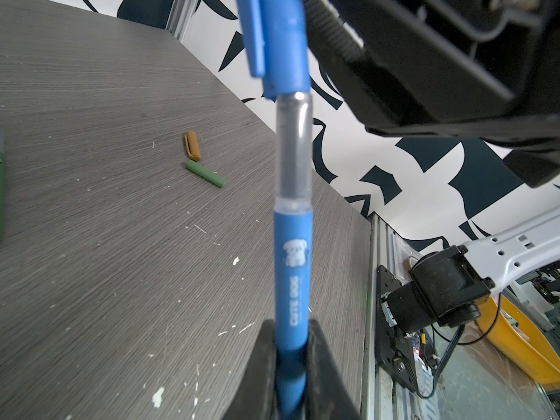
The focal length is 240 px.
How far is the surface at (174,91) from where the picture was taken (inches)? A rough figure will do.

18

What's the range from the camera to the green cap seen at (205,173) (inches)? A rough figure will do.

14

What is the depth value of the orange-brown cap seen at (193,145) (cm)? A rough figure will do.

37

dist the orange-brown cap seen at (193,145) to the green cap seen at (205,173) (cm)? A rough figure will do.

6

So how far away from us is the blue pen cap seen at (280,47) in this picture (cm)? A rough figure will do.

5

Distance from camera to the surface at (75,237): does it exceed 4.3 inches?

Yes.

